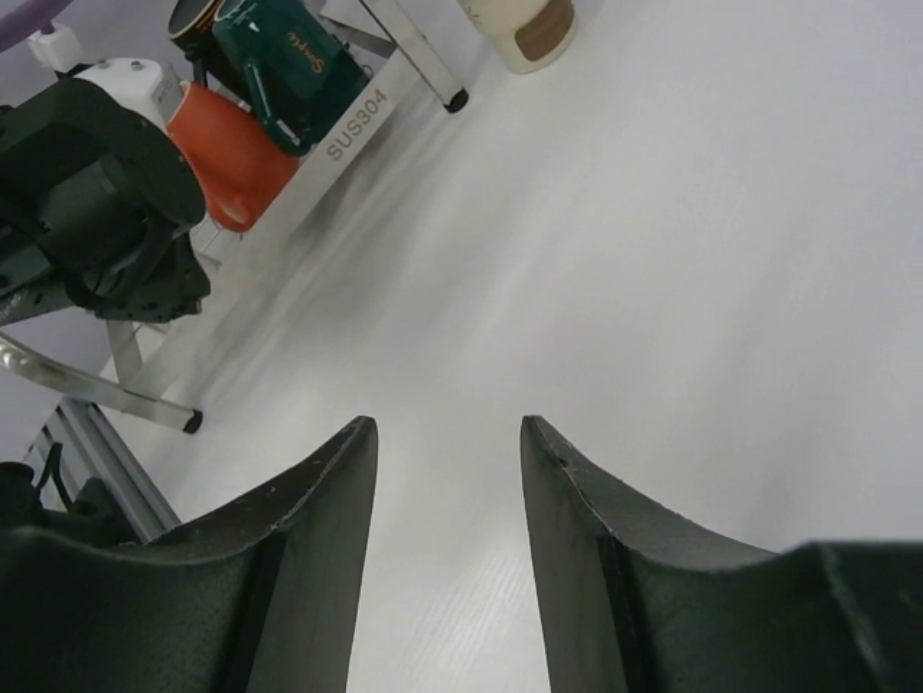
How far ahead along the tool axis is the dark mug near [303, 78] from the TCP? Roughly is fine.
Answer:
Counting only the direction the gripper points, the dark mug near [303, 78] is ahead of the jaw tips by 37 cm.
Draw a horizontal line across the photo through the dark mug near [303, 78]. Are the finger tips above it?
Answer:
No.
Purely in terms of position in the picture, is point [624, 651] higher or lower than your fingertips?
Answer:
In the picture, point [624, 651] appears lower than the fingertips.
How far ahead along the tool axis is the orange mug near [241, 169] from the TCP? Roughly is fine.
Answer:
Counting only the direction the gripper points, the orange mug near [241, 169] is ahead of the jaw tips by 33 cm.
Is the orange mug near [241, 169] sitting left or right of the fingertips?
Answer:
In the photo, the orange mug near [241, 169] is found to the left of the gripper.
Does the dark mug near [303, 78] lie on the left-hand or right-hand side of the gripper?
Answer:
For alignment with the dark mug near [303, 78], the direction of travel is left.
